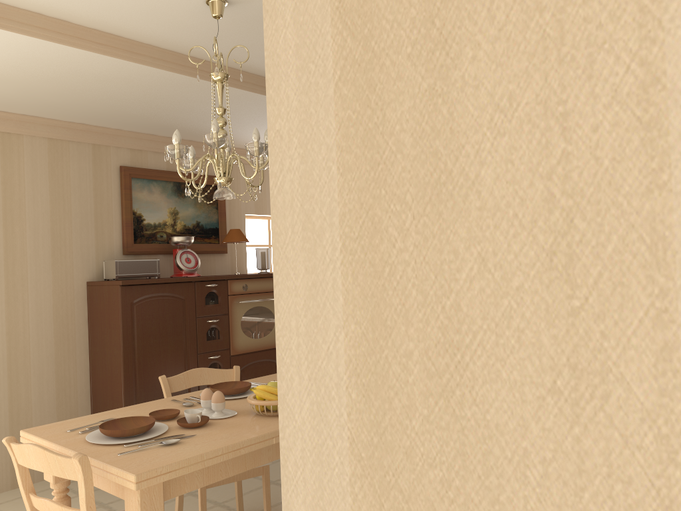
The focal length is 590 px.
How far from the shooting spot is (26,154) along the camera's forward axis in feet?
13.3

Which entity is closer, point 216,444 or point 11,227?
point 216,444

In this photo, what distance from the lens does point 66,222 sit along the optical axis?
4.23 m

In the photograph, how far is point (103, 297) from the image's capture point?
416 cm

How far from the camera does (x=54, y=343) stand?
13.6 feet

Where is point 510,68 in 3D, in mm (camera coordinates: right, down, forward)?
(68, -75, 237)

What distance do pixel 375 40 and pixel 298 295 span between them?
0.14 m

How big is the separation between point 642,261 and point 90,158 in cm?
467

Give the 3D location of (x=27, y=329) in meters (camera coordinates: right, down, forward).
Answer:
(-2.12, 0.50, 4.00)

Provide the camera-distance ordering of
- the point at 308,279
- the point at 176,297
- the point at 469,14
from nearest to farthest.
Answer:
the point at 469,14 < the point at 308,279 < the point at 176,297

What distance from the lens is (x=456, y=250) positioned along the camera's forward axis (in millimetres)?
254

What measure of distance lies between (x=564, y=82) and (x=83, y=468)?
199 cm

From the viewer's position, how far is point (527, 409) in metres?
0.23

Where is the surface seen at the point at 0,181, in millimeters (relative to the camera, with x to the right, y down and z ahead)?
(-2257, -488, 3913)

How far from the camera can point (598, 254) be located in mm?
215

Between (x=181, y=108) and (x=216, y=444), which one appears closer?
(x=216, y=444)

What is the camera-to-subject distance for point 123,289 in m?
4.02

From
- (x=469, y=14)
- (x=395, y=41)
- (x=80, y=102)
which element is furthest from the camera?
(x=80, y=102)

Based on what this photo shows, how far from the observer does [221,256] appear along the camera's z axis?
17.2 ft

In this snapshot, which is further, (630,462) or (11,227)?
(11,227)

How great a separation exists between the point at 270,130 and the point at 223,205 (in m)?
5.01

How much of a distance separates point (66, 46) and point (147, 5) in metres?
0.49

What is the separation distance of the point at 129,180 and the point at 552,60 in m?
4.69
